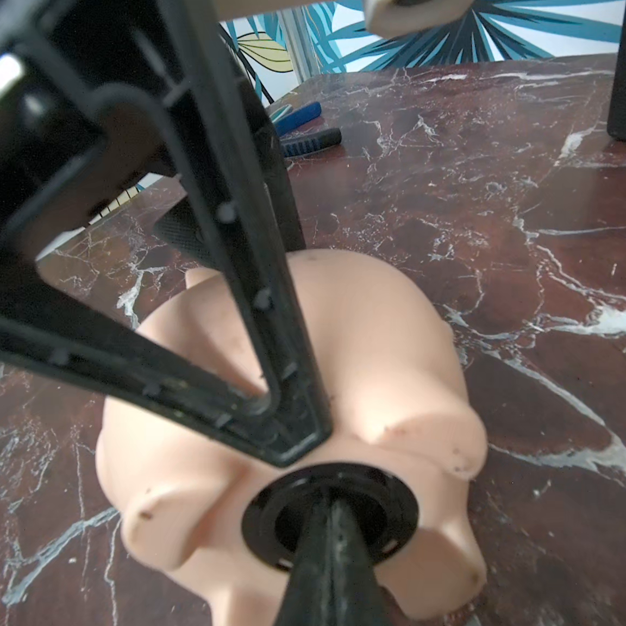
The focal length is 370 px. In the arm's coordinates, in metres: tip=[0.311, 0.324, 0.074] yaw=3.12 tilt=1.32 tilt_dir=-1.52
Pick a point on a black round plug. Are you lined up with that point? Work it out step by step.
Black round plug: at (400, 514)
Going straight down, the gripper lands at: (330, 518)
Gap right in the picture ≈ 0.018 m
Gap up in the picture ≈ -0.001 m
Picture right, in the arm's axes = (cos(yaw), sin(yaw)) = (cos(3.12), sin(3.12)) = (-1.000, 0.022)
Picture up, in the arm's axes = (-sin(yaw), cos(yaw)) = (-0.022, -1.000)
Move = gap right × picture right + gap up × picture up = 0.018 × (-1.000, 0.022) + (-0.001) × (-0.022, -1.000) = (-0.018, 0.001) m
New position = tip + move = (0.311, 0.324) + (-0.018, 0.001) = (0.293, 0.325) m
Length of the move = √((-0.018)² + 0.001²) = 0.018 m
Lined up (within 0.02 m)? 0.018 < 0.02, so yes
